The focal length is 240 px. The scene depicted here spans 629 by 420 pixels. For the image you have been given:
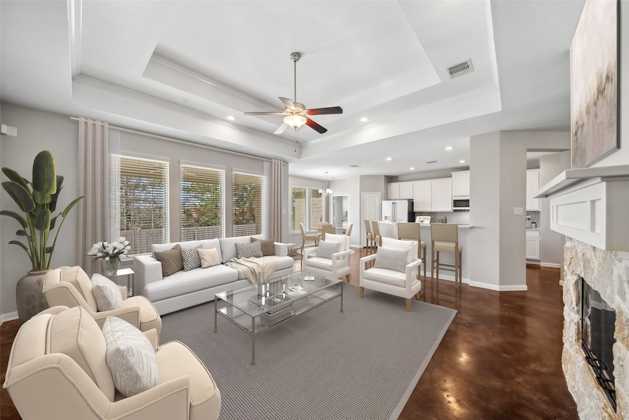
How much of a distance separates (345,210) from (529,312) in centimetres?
697

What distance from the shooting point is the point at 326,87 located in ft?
11.0

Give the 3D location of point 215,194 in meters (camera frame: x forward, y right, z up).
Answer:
(4.77, -1.98, 0.31)

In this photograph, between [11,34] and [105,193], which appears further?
[105,193]

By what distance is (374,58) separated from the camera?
271cm

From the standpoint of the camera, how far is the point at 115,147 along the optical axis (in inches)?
139

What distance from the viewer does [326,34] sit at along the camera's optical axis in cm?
237

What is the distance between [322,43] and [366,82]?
37.4 inches

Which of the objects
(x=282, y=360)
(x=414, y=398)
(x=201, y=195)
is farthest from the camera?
(x=201, y=195)

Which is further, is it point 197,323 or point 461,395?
point 197,323

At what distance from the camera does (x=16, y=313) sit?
2932mm

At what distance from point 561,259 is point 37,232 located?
8964 mm

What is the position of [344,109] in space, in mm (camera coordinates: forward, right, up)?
(3850, 480, 1623)

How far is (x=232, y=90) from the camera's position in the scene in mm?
3457

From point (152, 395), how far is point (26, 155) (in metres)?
3.71

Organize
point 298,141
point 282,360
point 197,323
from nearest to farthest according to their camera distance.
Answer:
point 282,360, point 197,323, point 298,141

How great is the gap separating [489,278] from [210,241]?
474cm

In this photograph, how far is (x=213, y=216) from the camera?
4.73 meters

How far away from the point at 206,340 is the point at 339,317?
150cm

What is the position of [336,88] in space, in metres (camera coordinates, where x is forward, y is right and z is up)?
(3.37, 0.32, 1.71)

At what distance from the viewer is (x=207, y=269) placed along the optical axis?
3600 millimetres

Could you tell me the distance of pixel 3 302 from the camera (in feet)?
9.33

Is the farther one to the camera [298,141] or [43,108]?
[298,141]
